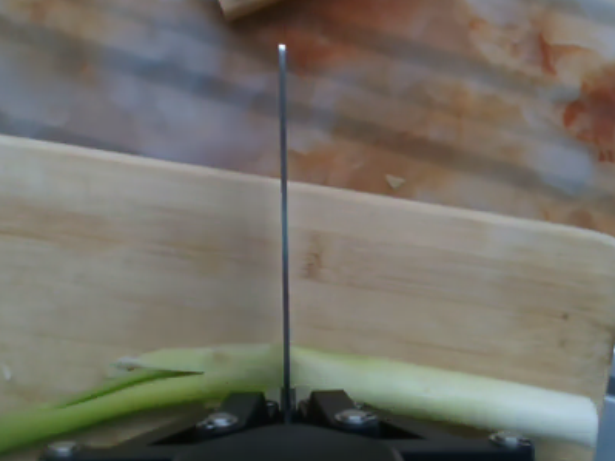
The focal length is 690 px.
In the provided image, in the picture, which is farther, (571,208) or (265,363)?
(571,208)

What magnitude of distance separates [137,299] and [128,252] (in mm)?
20

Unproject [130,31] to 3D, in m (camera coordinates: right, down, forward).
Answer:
(-0.076, -0.085, 0.296)

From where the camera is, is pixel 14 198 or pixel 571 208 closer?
pixel 14 198

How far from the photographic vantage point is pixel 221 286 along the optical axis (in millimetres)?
288

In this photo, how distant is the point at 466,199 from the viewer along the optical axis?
307mm

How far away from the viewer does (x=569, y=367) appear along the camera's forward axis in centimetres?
29.6

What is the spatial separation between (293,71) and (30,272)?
138mm

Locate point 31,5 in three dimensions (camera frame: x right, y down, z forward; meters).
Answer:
(-0.117, -0.096, 0.293)

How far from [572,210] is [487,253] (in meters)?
0.049

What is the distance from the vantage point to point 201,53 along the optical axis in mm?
298

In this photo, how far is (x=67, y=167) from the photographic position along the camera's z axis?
282 millimetres

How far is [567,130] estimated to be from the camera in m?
0.308

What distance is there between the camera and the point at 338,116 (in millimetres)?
303

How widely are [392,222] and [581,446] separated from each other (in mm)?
124

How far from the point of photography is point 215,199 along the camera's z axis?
0.286 meters

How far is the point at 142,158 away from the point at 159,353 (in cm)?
8.1

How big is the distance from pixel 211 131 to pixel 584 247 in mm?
165

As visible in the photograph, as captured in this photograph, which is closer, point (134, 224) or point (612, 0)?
point (134, 224)

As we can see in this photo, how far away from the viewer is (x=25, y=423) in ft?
0.929

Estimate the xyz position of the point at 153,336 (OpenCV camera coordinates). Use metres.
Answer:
(-0.063, 0.044, 0.287)
